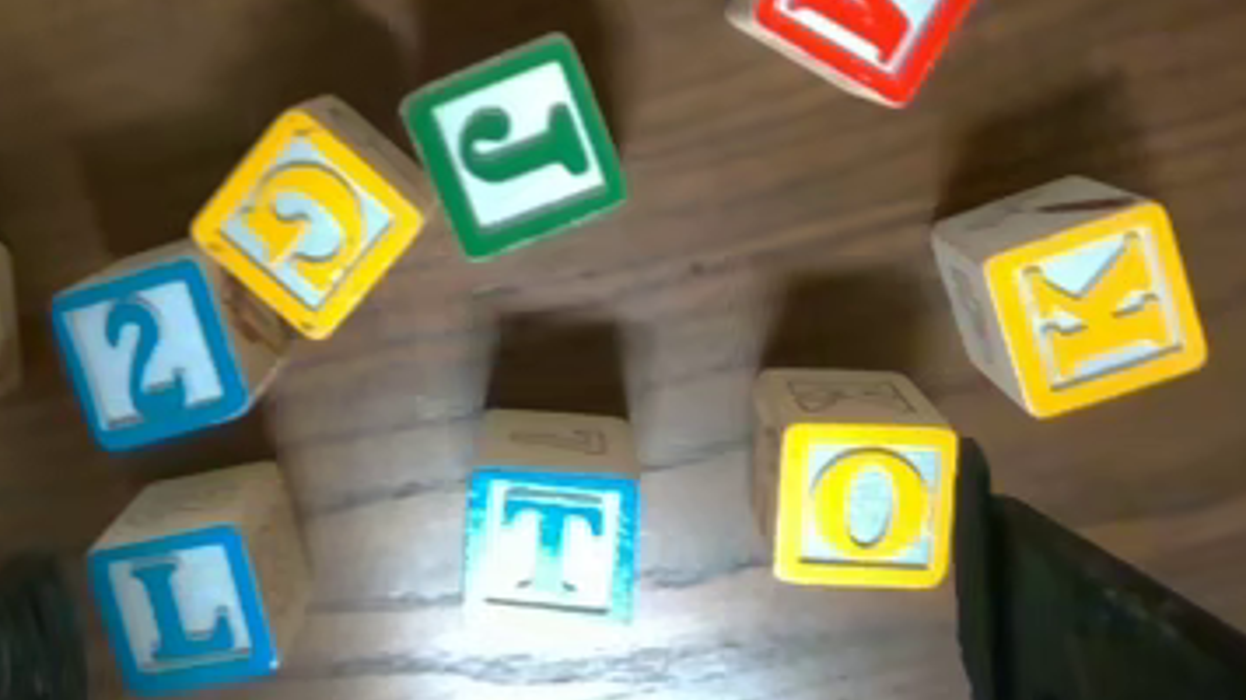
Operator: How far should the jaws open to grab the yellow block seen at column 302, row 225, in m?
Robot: 0.030 metres
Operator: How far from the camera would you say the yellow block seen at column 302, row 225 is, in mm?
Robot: 194 millimetres
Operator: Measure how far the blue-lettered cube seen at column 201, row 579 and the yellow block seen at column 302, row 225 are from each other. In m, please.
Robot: 0.069 metres
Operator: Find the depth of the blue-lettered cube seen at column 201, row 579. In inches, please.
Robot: 8.1 inches
